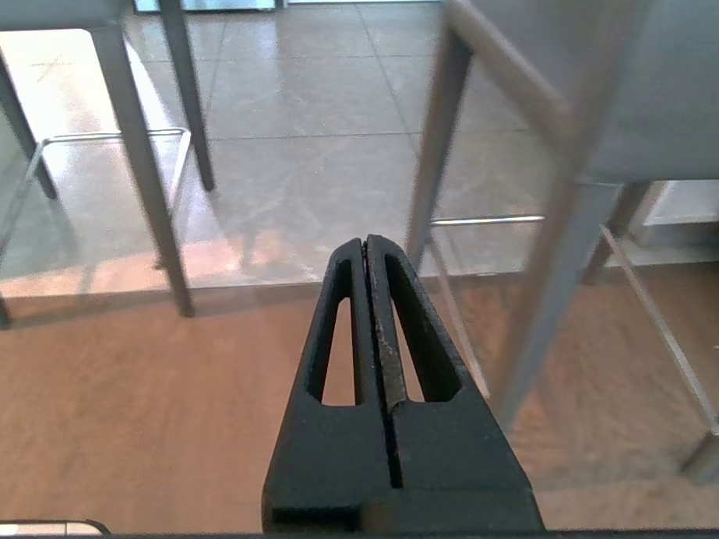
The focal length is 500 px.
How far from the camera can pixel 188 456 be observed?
736mm

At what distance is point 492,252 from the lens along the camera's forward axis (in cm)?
109.8

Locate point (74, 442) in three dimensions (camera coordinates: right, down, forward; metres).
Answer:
(-0.437, 0.265, 0.735)

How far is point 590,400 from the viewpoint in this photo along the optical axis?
2.790ft

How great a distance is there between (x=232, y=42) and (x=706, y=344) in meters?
1.77

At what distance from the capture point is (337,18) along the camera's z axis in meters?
2.12

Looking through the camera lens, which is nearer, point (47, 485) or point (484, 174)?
point (47, 485)

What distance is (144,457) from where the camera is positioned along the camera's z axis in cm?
72.8

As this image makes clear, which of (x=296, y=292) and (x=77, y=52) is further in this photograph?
(x=77, y=52)

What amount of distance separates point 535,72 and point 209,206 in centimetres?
90.4

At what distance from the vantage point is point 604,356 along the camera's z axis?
0.92 m

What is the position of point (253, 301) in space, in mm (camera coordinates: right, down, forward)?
(-207, 61, 964)

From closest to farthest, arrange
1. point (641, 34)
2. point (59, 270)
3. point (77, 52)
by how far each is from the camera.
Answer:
point (641, 34) < point (59, 270) < point (77, 52)

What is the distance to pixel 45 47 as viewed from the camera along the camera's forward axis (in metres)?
1.79

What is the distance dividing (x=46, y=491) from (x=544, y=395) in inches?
30.74

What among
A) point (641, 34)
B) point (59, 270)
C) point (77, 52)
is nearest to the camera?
point (641, 34)

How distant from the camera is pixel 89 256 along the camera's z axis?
101.7 cm

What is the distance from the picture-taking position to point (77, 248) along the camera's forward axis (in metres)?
1.03

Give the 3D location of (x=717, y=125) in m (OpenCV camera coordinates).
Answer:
(0.240, -0.097, 0.350)

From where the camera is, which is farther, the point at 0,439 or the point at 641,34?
the point at 0,439

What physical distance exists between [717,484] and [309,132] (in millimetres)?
1189

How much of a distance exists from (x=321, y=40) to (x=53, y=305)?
4.786ft

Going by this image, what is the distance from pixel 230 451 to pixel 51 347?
388 mm
